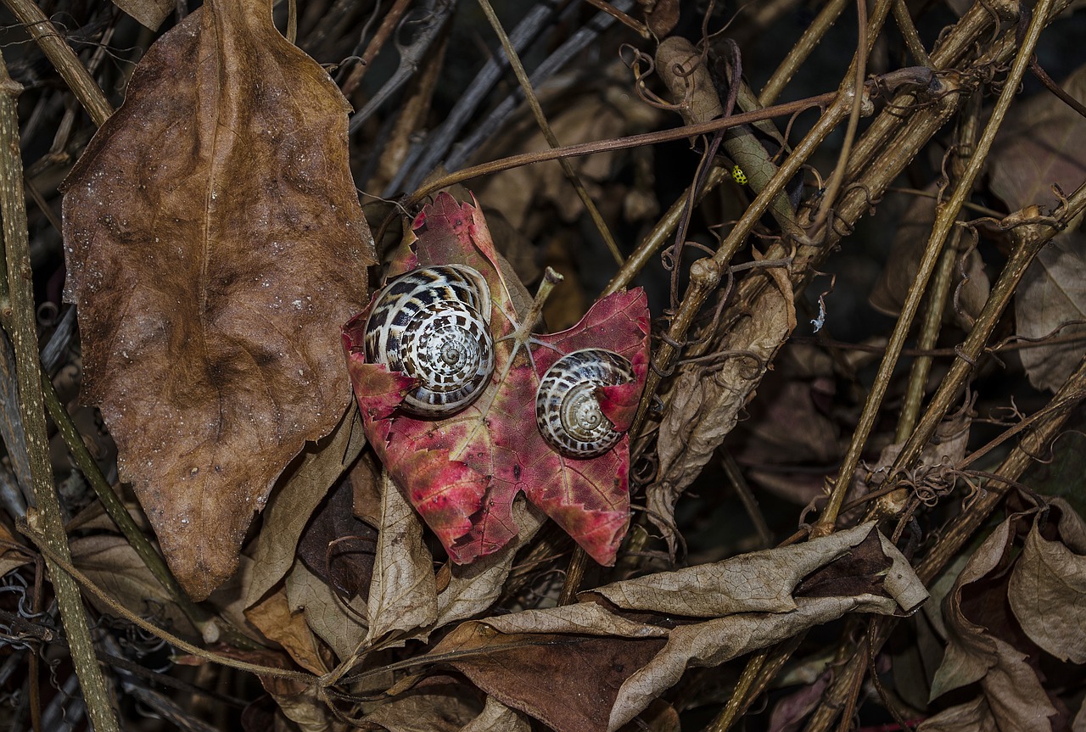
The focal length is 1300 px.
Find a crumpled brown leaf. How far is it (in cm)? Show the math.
Location: (670, 628)
Edge pixels: (475, 680), (904, 562)
Apparent span = sqrt((904 - 475)**2 + (680 - 562)**2) = 445 px
Physical span ~ 5.7 cm
Distance = focal length * physical span / apparent span = 1300 * 5.7 / 445 = 16.7 cm
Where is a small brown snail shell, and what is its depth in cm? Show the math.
Location: (434, 336)
Edge pixels: (423, 267), (446, 415)
Apparent span = sqrt((446 - 423)**2 + (415 - 267)**2) = 150 px
Physical span ~ 1.9 cm
Distance = focal length * physical span / apparent span = 1300 * 1.9 / 150 = 16.5 cm
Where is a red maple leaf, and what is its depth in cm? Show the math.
Location: (503, 415)
Edge pixels: (428, 206), (601, 561)
Apparent span = sqrt((601 - 428)**2 + (561 - 206)**2) = 395 px
Physical span ~ 5.1 cm
Distance = focal length * physical span / apparent span = 1300 * 5.1 / 395 = 16.8 cm
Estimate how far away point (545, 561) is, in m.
0.179
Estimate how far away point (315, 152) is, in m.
0.166
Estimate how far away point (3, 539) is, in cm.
17.6
